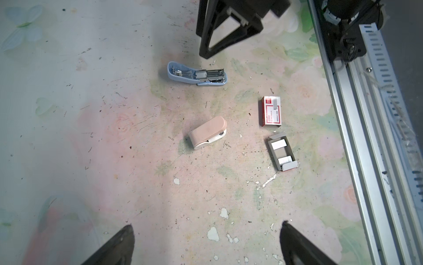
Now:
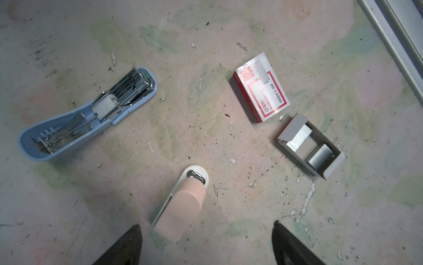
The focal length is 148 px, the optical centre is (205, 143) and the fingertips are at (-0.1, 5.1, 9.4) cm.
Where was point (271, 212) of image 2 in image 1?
[246, 174]
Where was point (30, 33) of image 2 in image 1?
[187, 34]
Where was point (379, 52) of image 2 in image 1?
[336, 133]
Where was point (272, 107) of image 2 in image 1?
[272, 120]
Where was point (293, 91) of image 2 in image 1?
[286, 123]
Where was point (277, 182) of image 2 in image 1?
[257, 161]
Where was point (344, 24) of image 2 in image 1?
[323, 110]
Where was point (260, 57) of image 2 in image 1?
[277, 98]
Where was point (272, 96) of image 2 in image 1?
[274, 116]
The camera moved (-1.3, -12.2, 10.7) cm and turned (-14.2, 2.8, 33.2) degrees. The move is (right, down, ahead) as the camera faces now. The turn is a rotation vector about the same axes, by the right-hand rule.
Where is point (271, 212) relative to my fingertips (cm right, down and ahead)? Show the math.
Same point in image 1: (246, 174)
Lens distortion: small
Without the rotation = (246, 174) rotated by (14.2, -2.8, -33.2) degrees = (238, 114)
Shift in y = 114 - 212 = -98 px
Pixels from centre = 114 - 143 = -29 px
Depth = (focal length · move down - pixels from centre · move ahead) / shift = (148 · (-12.2) - (-29) · 10.7) / (-98) = (-1805.6 - (-310.3)) / (-98) = -1495.3 / (-98) = 15.3 cm
Right of the camera ≈ 6.8 cm
Down from the camera ≈ 6.5 cm
From the fingertips = (right, down, depth) - fingertips = (6.8, 6.5, 15.3) - (-0.1, 5.1, 9.4) = (6.9, 1.4, 5.9) cm
Between the fingers? no
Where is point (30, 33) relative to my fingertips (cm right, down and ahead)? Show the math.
Same point in image 1: (187, 34)
Lens distortion: small, but non-square pixels can throw off triangulation
Depth ≈ 14.3 cm
Right of the camera ≈ -16.8 cm
Down from the camera ≈ -10.0 cm
From the fingertips = (right, down, depth) - fingertips = (-16.8, -10.0, 14.3) - (-0.1, 5.1, 9.4) = (-16.7, -15.1, 4.9) cm
Between the fingers? no
